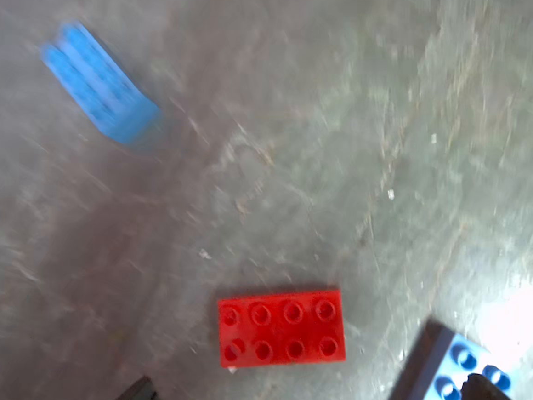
- the blue lego brick at (116, 105) width: 3.1 cm
- length estimate for the red lego brick at (278, 329): 6.3 cm
- distance from the red lego brick at (278, 329) to the blue lego brick at (116, 105): 14.9 cm
